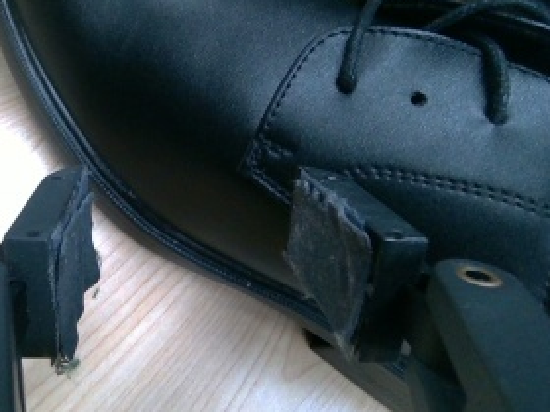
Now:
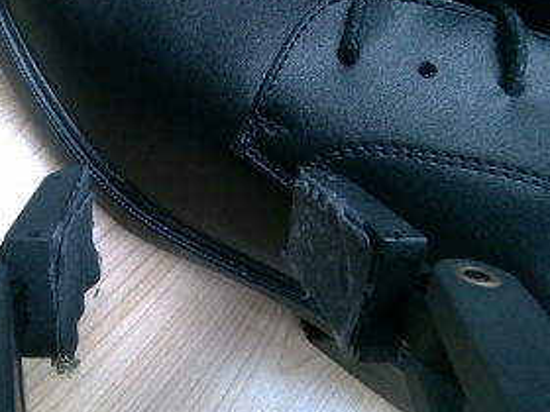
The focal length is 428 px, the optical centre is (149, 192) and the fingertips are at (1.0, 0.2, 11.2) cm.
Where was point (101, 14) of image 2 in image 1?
[115, 43]
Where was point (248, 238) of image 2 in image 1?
[253, 252]
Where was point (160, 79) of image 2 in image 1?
[170, 103]
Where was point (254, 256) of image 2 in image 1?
[259, 269]
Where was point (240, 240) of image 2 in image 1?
[246, 253]
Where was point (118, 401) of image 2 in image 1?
[130, 406]
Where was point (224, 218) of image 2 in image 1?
[231, 233]
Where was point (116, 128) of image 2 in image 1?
[129, 147]
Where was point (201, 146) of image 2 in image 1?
[209, 165]
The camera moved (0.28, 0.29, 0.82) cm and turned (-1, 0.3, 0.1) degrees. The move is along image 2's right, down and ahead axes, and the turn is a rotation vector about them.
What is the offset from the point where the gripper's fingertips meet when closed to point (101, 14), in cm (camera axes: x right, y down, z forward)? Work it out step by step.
In image 1: (115, 43)
Lens distortion: small
Without the rotation = (115, 43) rotated by (1, -0.3, -0.1) degrees = (112, 35)
Parallax in y = 35 - 14 = 21 px
Pixels from centre = 35 - 192 = -157 px
Depth = (focal length · move down - pixels from centre · move ahead) / parallax = (428 · 0.29 - (-157) · 0.82) / 21 = (124.12 - (-128.74)) / 21 = 252.86 / 21 = 12.0 cm
Right of the camera = (x - centre x) · depth / focal length = (101 - 149) · 12.0 / 428 = -1.3 cm
Down from the camera = (y - centre y) · depth / focal length = (14 - 192) · 12.0 / 428 = -5.0 cm
Offset = (right, down, depth) - fingertips = (-1.3, -5.0, 12.0) - (1.0, 0.2, 11.2) = (-2.3, -5.2, 0.8) cm
If I closed now, would that point be between the fingertips? no
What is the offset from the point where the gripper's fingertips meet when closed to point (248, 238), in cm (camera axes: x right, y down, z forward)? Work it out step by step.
In image 1: (253, 252)
Lens distortion: small
Without the rotation = (253, 252) rotated by (1, -0.3, -0.1) degrees = (250, 244)
Parallax in y = 244 - 238 = 6 px, too small to triangulate
Estimated depth ≈ 11.8 cm
Right of the camera = (x - centre x) · depth / focal length = (248 - 149) · 11.8 / 428 = 2.7 cm
Down from the camera = (y - centre y) · depth / focal length = (238 - 192) · 11.8 / 428 = 1.3 cm
Offset = (right, down, depth) - fingertips = (2.7, 1.3, 11.8) - (1.0, 0.2, 11.2) = (1.7, 1.1, 0.6) cm
If I closed now, would that point be between the fingertips? maybe
